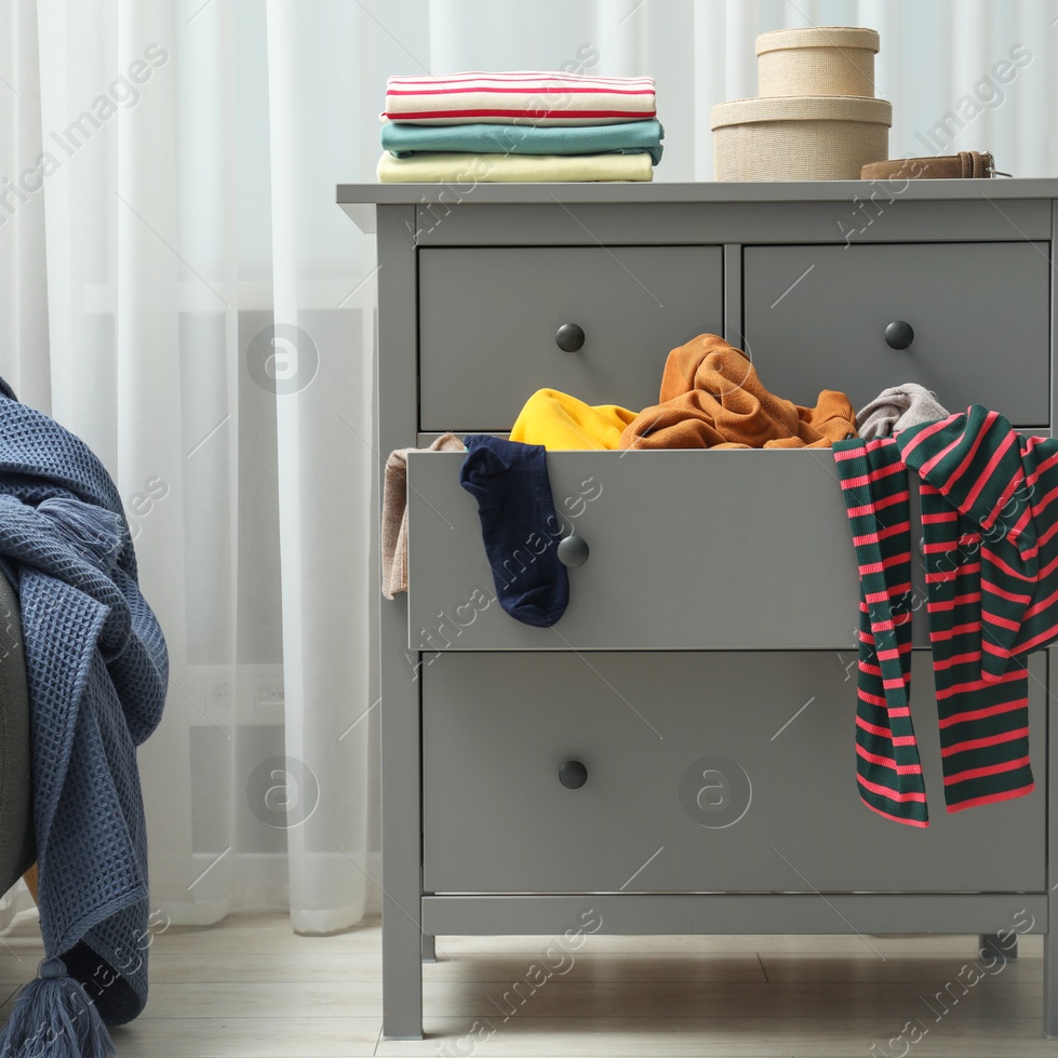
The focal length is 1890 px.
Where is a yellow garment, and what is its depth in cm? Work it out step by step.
Position in the image: (510, 166)
Endpoints: (378, 170), (652, 166)
Apparent span = √((652 − 378)² + (170 − 166)²) = 274 px
Physical span ≈ 32.7 cm
Distance from the camera = focal length × physical span / apparent span = 1890 × 32.7 / 274 = 225.6 cm
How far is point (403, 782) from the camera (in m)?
2.277
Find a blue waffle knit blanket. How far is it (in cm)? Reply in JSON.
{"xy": [64, 623], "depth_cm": 215.3}
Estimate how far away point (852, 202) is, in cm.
225.5
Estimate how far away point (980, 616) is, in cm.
198.3
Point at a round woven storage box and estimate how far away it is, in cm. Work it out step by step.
Position in the image: (799, 137)
Endpoints: (715, 142), (888, 132)
Apparent span = √((888 − 715)² + (142 − 132)²) = 173 px
Physical span ≈ 21.4 cm
Distance from the camera = focal length × physical span / apparent span = 1890 × 21.4 / 173 = 233.8 cm
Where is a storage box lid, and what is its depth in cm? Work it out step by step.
Position in the image: (801, 109)
Endpoints: (711, 111), (888, 107)
Apparent span = √((888 − 711)² + (111 − 107)²) = 177 px
Physical span ≈ 21.9 cm
Distance from the camera = focal length × physical span / apparent span = 1890 × 21.9 / 177 = 233.8 cm
